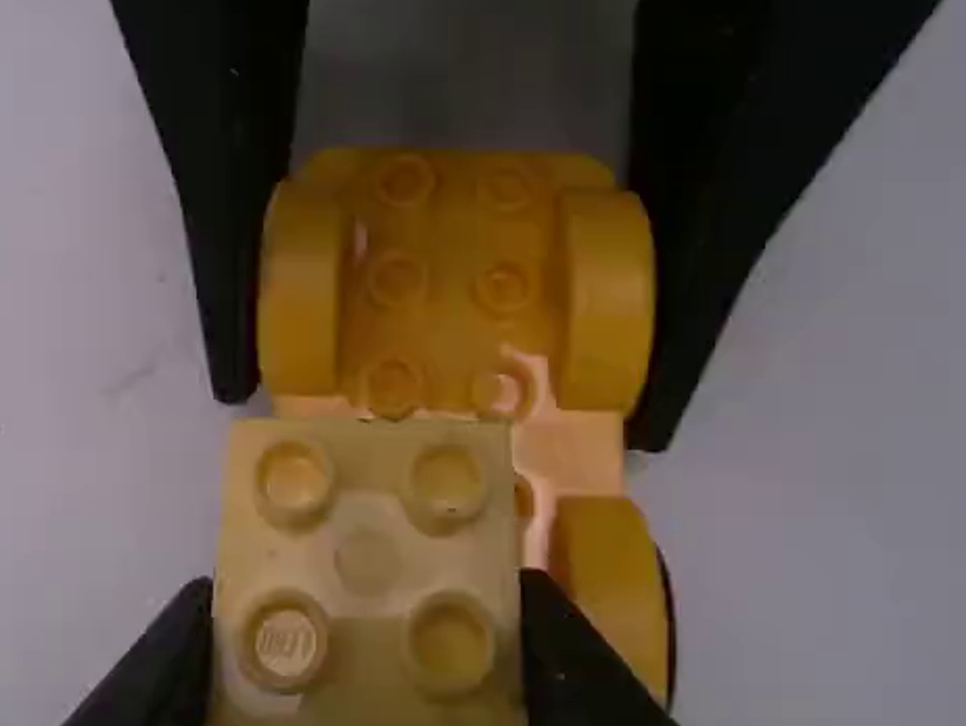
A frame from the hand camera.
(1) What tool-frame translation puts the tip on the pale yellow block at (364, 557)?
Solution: left: 0.1 cm, up: 1.3 cm, back: 0.4 cm
